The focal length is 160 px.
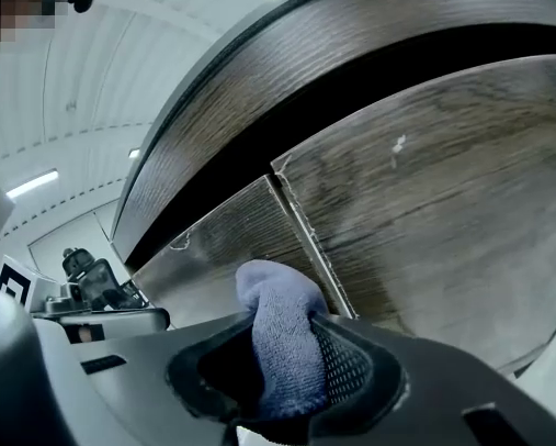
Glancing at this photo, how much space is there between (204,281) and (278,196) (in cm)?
13.8

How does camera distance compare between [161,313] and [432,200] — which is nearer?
[432,200]

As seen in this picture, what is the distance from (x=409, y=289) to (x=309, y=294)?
0.266 ft

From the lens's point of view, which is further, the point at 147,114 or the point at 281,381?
the point at 147,114

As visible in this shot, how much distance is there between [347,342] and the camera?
2.27 inches

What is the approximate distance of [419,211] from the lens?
8.1 cm

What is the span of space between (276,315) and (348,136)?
0.10 m

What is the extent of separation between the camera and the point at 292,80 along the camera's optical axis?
7.5 cm

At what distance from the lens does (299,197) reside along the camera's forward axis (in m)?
0.10

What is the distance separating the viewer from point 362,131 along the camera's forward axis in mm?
78

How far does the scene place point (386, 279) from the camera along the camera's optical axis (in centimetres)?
10.4

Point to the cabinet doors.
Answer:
(449, 203)

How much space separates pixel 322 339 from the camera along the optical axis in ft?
0.24

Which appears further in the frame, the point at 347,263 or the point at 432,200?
the point at 347,263

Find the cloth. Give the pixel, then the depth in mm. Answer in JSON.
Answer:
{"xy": [273, 302], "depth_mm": 86}

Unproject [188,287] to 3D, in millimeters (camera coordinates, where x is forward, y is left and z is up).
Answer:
(196, 120, -84)

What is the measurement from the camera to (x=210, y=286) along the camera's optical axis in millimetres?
176

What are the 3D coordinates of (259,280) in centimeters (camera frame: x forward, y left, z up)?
(11.4, 1.4, -4.1)
